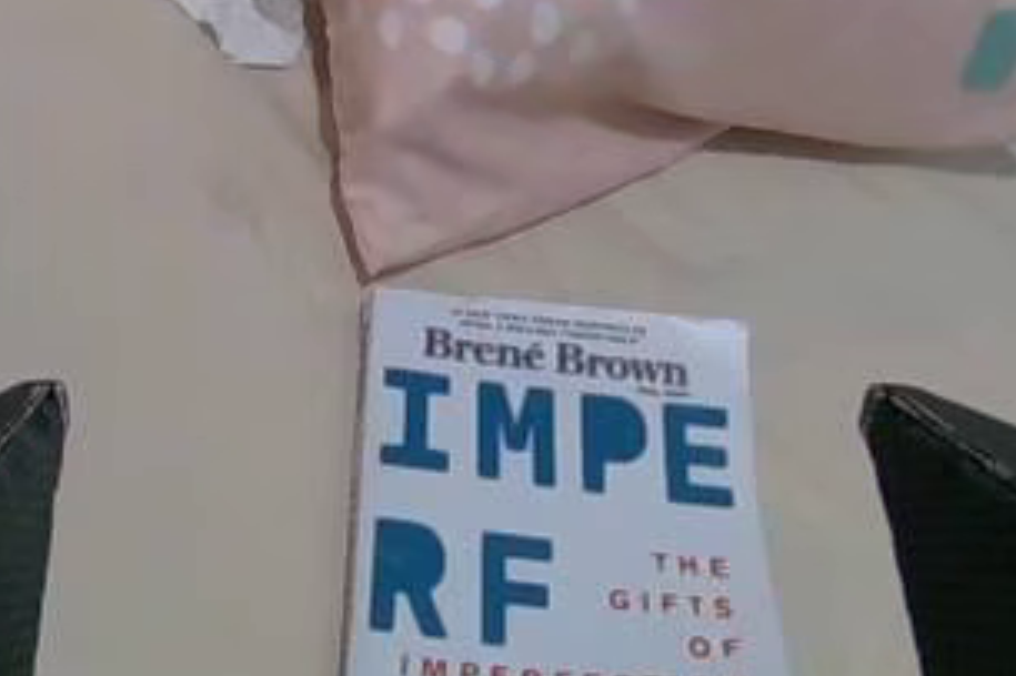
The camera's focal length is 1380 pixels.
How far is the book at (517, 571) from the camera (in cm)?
48.6
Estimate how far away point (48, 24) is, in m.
0.544
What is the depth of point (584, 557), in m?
0.486
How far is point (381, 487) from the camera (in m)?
0.489
